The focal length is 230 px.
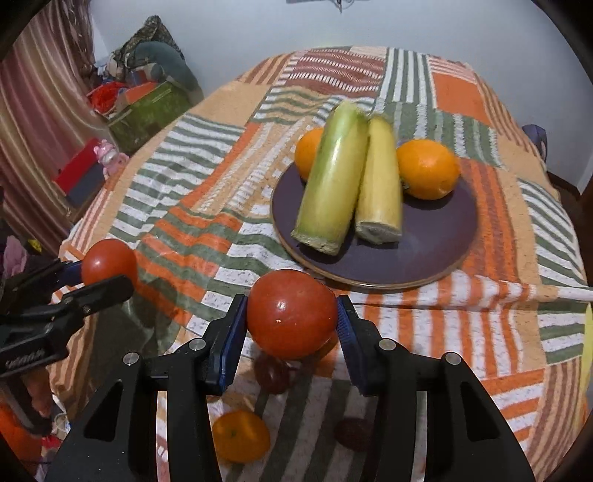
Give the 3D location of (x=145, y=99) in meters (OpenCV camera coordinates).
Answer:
(-0.861, -0.873, 0.955)

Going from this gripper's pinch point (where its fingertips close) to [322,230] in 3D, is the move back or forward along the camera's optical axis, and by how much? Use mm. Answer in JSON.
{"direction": "forward", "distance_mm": 19}

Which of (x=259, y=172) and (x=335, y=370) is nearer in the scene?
(x=335, y=370)

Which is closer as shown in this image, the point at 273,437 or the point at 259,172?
the point at 273,437

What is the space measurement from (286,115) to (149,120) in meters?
1.217

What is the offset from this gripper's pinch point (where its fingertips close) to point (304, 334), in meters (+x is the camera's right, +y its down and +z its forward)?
(0.005, 0.001, -0.039)

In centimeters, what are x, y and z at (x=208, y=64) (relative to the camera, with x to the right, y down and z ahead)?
(-51.7, -115.4, 104.8)

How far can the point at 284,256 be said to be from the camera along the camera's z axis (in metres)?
0.187

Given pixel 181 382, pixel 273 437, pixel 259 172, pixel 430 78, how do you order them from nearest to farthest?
pixel 181 382, pixel 273 437, pixel 259 172, pixel 430 78

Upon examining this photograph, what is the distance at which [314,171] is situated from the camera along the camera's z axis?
0.509 feet

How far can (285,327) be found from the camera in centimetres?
9.0

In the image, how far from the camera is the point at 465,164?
20.6cm

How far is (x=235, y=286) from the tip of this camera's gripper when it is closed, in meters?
0.062

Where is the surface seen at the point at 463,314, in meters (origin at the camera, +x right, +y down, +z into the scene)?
(0.124, 0.049, 0.124)

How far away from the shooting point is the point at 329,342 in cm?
13.4

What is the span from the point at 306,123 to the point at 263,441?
1.108 ft

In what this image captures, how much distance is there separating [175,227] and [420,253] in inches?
9.60

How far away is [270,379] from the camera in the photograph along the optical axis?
0.388 ft

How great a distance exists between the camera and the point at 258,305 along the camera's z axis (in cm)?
9.8

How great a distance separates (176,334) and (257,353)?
74mm

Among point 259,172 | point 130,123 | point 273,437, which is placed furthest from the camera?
point 130,123

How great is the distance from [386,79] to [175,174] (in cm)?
42.3

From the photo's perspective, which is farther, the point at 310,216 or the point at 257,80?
the point at 257,80

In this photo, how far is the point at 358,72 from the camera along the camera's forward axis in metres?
0.345

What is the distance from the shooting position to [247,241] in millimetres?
200

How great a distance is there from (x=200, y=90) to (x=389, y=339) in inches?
68.16

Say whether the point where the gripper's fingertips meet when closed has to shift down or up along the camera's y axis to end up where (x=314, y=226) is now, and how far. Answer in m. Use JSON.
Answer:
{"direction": "up", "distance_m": 0.049}
